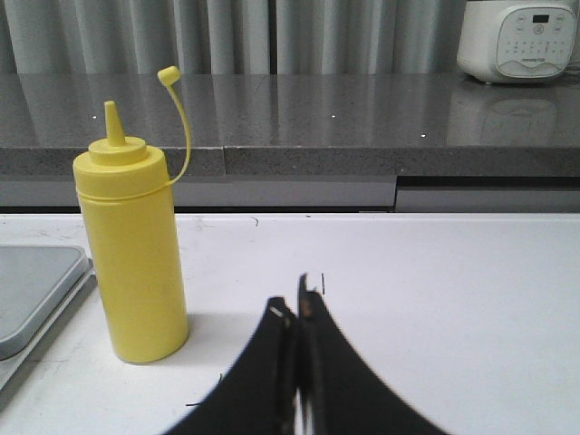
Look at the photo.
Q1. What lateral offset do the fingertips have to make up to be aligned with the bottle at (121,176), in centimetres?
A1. 11.4 cm to the left

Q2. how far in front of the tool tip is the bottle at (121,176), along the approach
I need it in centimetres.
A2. 18.6 cm

